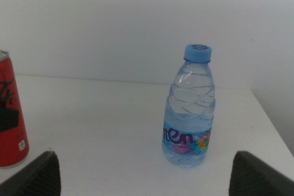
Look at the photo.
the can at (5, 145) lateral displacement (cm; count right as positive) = -16.7
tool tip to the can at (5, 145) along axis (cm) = 21.4
